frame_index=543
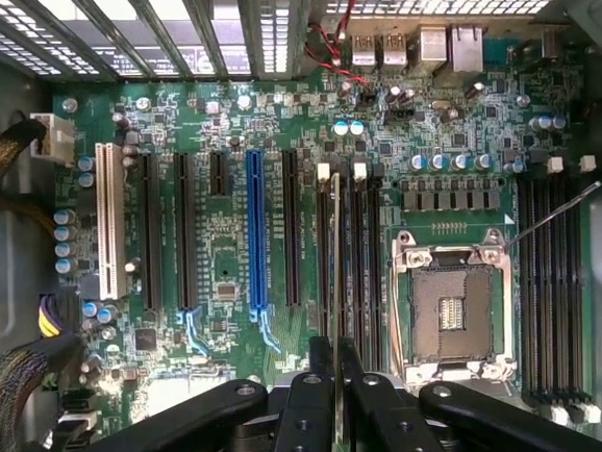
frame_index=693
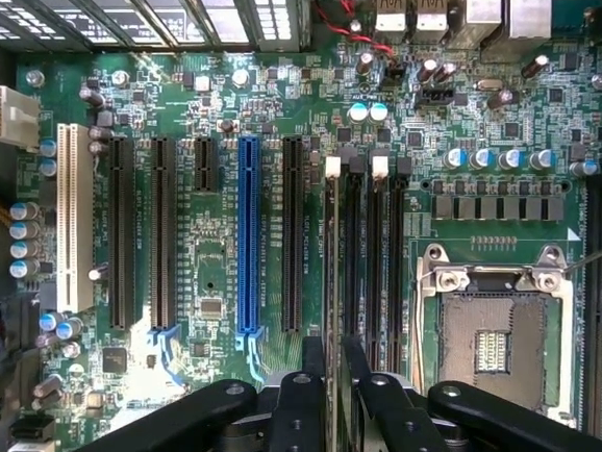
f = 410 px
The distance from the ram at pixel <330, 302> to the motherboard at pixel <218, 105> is 4.3 inches.
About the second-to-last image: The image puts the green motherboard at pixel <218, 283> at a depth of 9.5 inches.
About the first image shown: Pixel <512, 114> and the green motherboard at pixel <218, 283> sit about 8.2 inches from each other.
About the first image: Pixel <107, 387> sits 9.3 inches from the camera.
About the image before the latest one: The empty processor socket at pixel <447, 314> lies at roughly 9.7 inches from the camera.
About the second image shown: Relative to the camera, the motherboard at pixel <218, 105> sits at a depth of 7.7 inches.
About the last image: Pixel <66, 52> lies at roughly 7.7 inches from the camera.
